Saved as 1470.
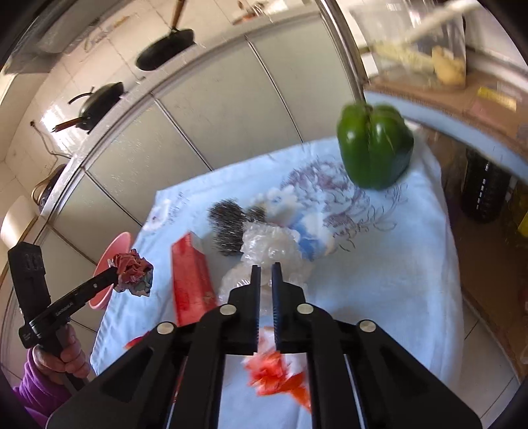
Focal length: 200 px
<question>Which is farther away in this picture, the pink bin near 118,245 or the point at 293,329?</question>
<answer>The pink bin near 118,245 is deeper.</answer>
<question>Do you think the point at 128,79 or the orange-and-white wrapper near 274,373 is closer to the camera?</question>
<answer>The orange-and-white wrapper near 274,373 is in front.</answer>
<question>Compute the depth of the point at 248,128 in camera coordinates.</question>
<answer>Estimated at 28.7 in.</answer>
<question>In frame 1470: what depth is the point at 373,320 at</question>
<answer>The depth is 4.8 in.</answer>
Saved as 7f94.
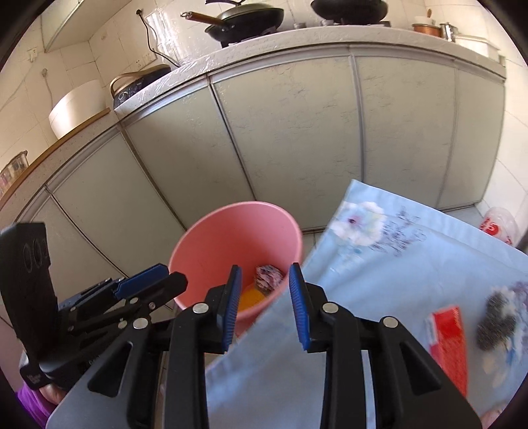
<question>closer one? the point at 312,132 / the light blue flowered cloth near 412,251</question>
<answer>Looks like the light blue flowered cloth near 412,251.</answer>
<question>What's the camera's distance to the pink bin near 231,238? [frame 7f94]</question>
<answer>Maybe 16.2 in.</answer>
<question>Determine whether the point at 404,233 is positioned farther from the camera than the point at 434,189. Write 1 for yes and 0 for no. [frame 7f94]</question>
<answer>0</answer>
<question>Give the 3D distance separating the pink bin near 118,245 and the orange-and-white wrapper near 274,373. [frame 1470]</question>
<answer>Looks like 21.9 in.</answer>
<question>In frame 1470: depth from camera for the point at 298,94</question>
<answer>About 28.1 in from the camera.</answer>
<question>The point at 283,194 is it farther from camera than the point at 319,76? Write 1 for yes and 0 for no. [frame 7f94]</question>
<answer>1</answer>
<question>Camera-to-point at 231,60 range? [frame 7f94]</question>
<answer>15.9 in or so.</answer>
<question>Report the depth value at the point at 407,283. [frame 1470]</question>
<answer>Estimated at 4.9 in.</answer>
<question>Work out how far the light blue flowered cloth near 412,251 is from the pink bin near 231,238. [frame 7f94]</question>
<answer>12.9 in</answer>
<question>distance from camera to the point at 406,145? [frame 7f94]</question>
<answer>Roughly 20.4 in from the viewpoint.</answer>
